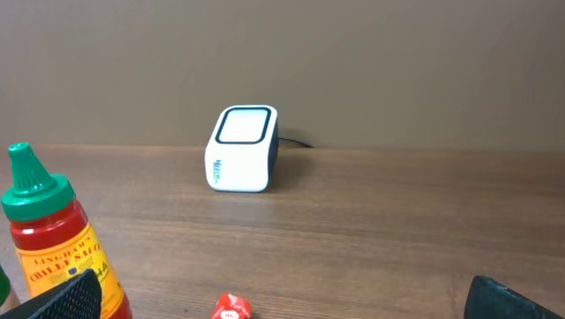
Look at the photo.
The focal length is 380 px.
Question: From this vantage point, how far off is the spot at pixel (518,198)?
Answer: approx. 46.5 centimeters

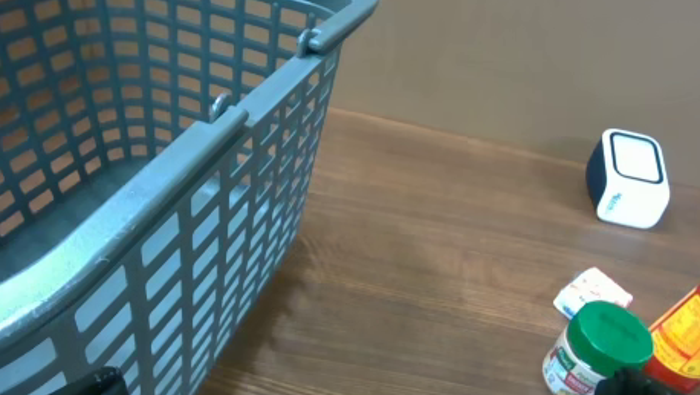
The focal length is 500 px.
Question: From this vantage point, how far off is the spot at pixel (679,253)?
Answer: approx. 64.7 centimeters

